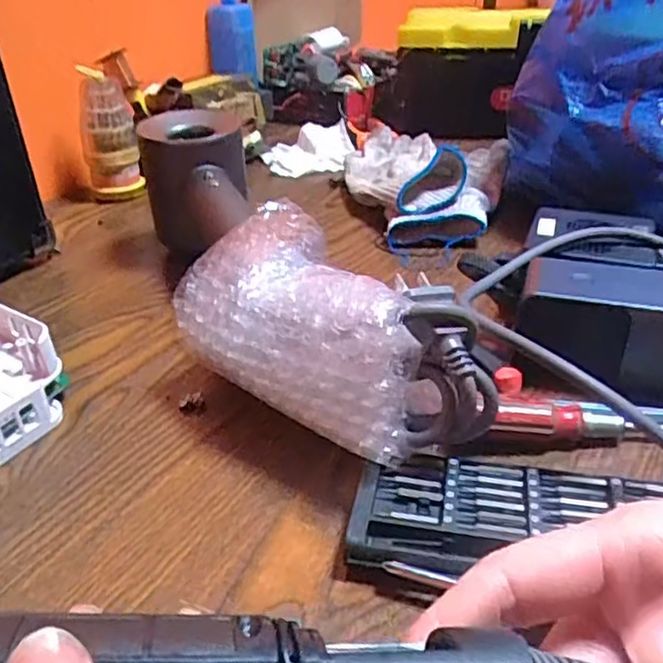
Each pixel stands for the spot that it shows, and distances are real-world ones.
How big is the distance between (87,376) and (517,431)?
9.64 inches

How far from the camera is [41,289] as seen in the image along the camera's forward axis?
485 millimetres

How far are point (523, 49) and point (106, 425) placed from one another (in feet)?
1.938

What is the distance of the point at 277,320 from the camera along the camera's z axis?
30.2 centimetres

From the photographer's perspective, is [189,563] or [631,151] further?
[631,151]

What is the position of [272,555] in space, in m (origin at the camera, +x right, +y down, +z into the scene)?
(-0.025, 0.094, 0.278)

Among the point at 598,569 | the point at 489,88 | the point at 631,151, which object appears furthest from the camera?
the point at 489,88

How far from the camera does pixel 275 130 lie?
0.766 meters

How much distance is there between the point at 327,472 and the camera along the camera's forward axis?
313mm

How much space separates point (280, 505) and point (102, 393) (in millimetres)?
139

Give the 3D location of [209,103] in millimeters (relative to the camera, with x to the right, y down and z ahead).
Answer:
(-122, -229, 662)

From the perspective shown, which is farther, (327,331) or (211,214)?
(211,214)

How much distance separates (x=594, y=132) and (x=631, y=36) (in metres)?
0.068

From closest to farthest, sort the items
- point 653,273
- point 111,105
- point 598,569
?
point 598,569 < point 653,273 < point 111,105

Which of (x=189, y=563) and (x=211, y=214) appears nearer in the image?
(x=189, y=563)

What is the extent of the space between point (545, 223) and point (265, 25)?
0.680 m

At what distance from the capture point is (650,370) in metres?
0.360

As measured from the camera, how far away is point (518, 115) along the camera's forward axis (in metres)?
0.522

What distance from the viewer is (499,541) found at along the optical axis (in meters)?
0.266

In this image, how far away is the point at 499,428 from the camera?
0.322 meters

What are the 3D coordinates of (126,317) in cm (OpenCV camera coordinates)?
(-14.0, -1.0, 44.8)

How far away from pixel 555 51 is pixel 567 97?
46mm

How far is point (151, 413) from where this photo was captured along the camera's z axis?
1.175 feet
